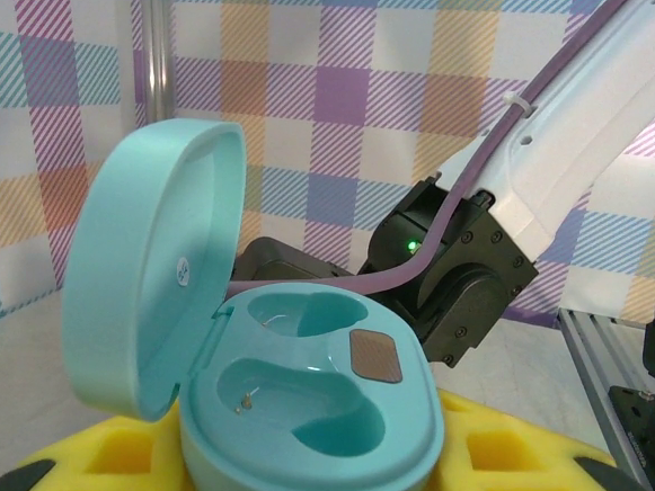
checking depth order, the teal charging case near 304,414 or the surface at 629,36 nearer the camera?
the teal charging case near 304,414

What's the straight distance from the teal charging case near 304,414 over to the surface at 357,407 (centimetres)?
0.8 centimetres

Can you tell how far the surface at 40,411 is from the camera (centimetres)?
40.4 centimetres

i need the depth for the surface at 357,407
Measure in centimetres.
6.7 centimetres

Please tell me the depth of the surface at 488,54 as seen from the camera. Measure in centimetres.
65.3 centimetres

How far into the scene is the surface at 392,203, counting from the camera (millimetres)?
757 millimetres

